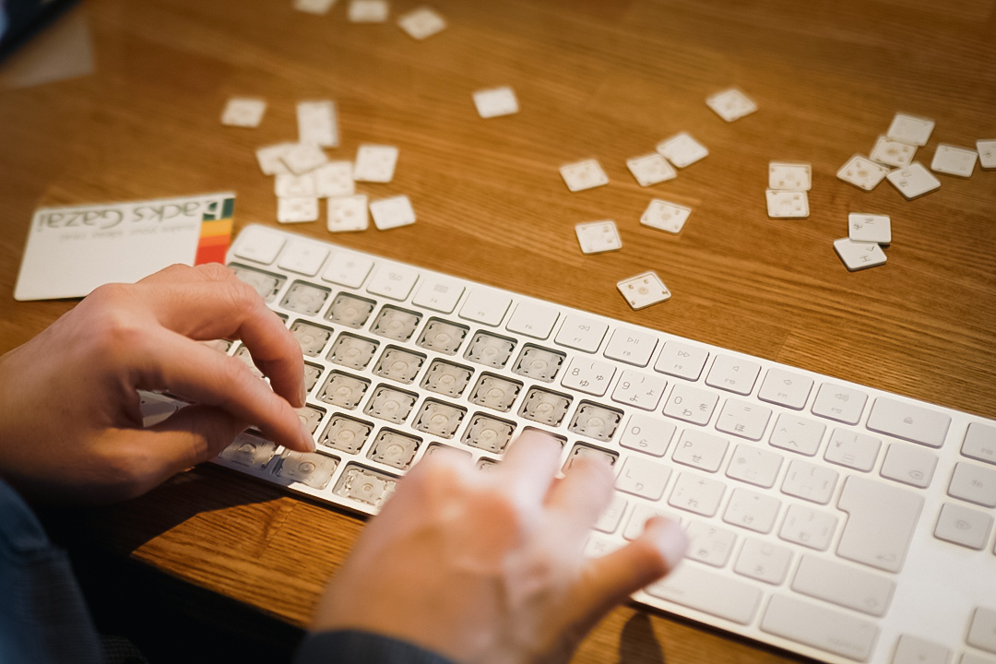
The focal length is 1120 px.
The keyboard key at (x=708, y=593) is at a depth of 39.2 cm.
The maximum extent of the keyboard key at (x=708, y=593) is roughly 3.8 cm.
